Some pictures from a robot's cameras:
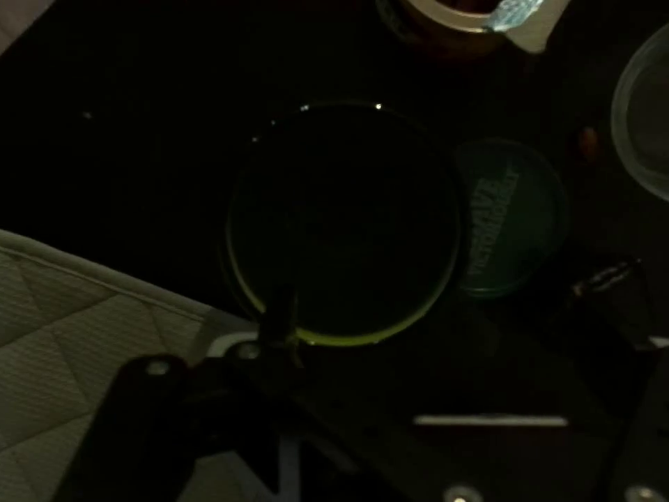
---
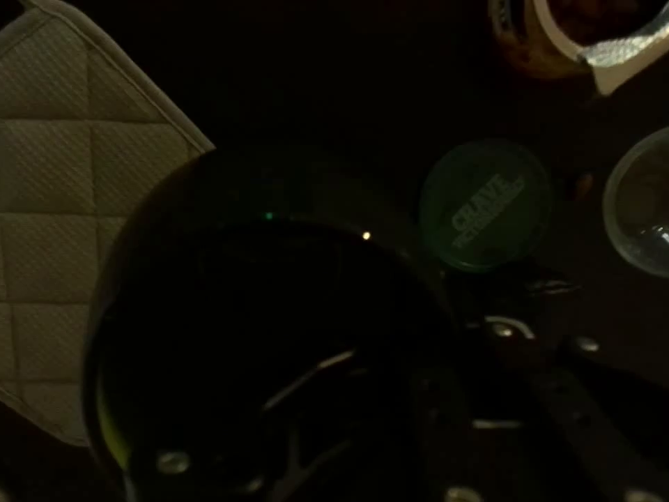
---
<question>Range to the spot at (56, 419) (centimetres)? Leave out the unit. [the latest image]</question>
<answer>32.5</answer>
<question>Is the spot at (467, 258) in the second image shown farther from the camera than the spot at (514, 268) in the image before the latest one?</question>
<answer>Yes.</answer>
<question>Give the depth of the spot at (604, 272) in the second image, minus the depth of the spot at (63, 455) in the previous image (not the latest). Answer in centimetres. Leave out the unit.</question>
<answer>7.1</answer>
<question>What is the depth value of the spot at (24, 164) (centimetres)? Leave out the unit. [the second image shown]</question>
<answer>28.6</answer>
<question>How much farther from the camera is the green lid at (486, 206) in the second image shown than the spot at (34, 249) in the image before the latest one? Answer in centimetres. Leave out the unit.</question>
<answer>6.5</answer>
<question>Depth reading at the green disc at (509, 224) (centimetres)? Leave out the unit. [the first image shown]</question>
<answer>28.2</answer>
